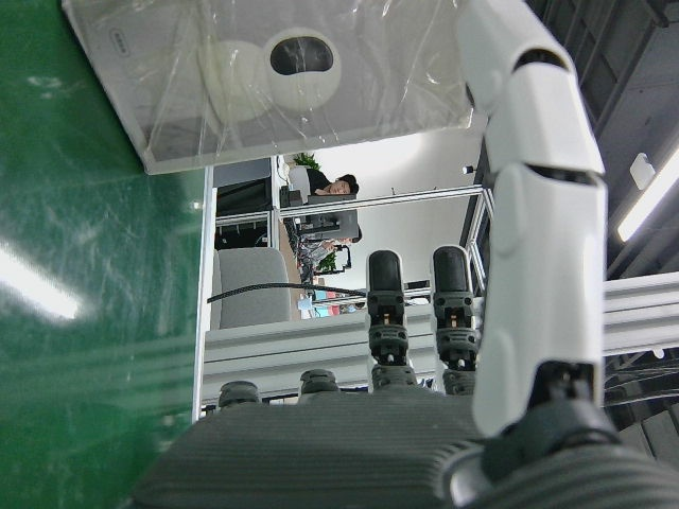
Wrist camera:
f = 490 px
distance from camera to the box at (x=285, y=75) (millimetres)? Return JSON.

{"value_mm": 218}

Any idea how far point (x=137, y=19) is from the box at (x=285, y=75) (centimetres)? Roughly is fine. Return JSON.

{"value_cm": 6}

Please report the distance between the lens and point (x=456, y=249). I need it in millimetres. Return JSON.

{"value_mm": 235}

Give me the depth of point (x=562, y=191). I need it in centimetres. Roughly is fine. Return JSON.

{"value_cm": 8}

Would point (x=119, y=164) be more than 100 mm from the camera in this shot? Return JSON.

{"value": true}

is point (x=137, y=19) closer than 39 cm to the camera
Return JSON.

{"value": true}

